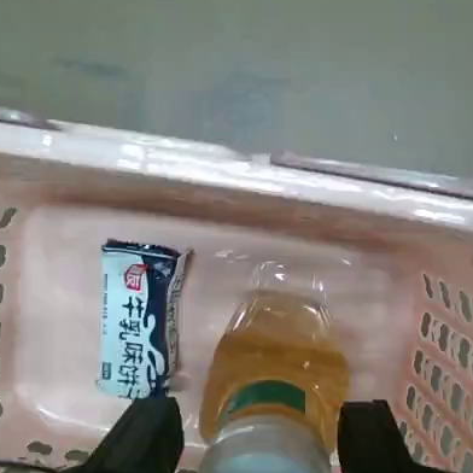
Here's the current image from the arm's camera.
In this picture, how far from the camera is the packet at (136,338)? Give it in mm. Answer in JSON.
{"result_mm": 262}
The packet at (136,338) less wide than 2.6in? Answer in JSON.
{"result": true}
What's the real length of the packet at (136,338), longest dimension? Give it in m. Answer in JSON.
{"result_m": 0.089}
